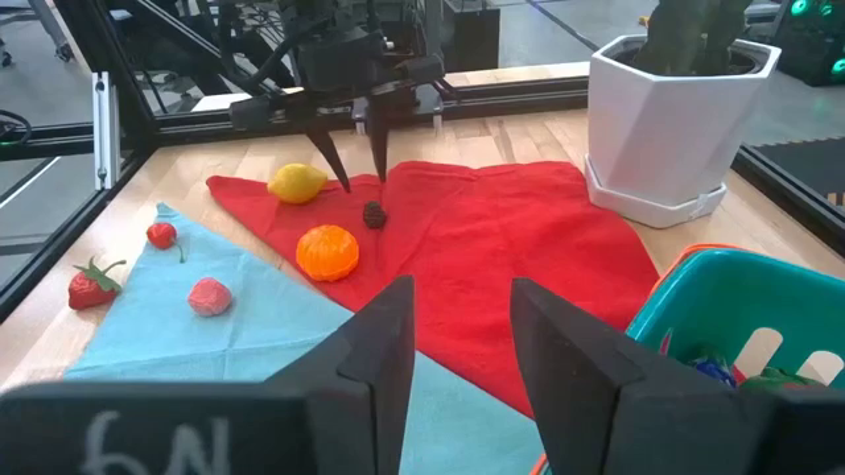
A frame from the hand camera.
Can you tell how far the red strawberry located at <93, 289> is from the camera? Tell me briefly.
Roughly 14.0 inches from the viewpoint.
Which way to the red strawberry located at <93, 289> from the tool tip, left or right? Answer in a sentence.
I'd say left.
How far away does the lemon located at <297, 182> sit from the point where this was shot? Tell me briefly.
17.7 inches from the camera.
